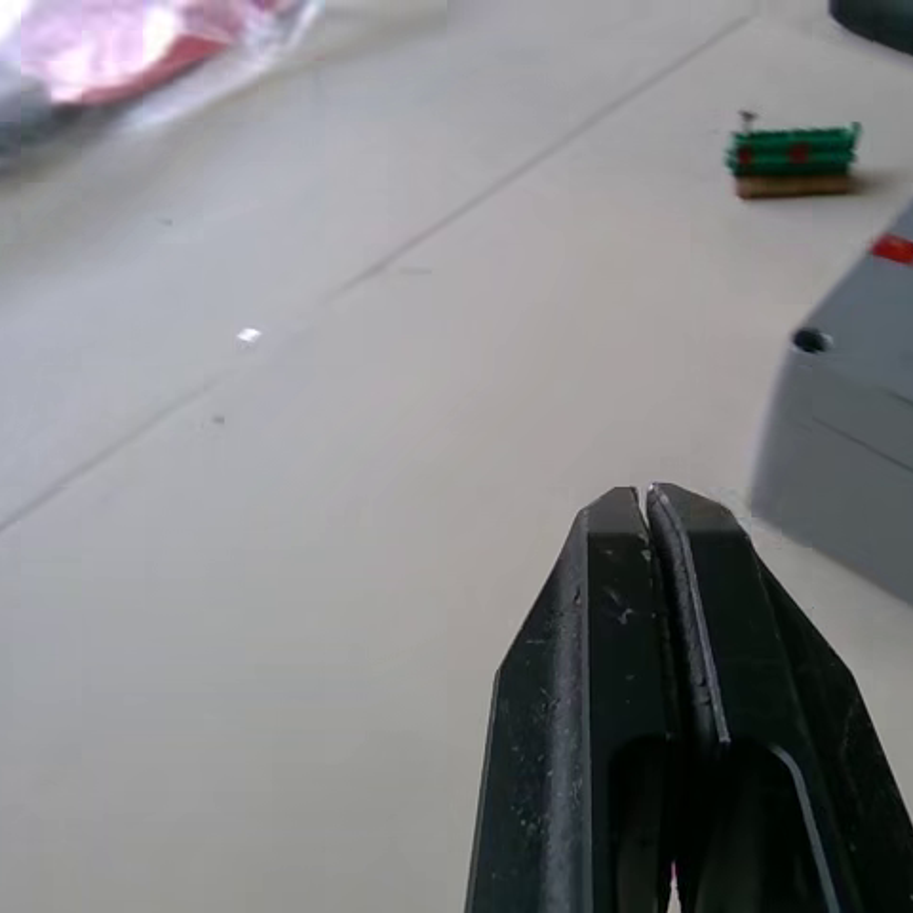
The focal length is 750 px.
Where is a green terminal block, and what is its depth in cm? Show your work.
Position in the image: (773, 162)
Endpoints: (729, 154), (850, 166)
Span in the image = √((850 - 729)² + (166 - 154)²) = 122 px
Real span ≈ 4.5 cm
Depth = focal length · real span / span in the image = 750 · 4.5 / 122 = 27.7 cm
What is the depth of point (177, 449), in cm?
21.6
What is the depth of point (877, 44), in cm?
35.8
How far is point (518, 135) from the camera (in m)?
0.315
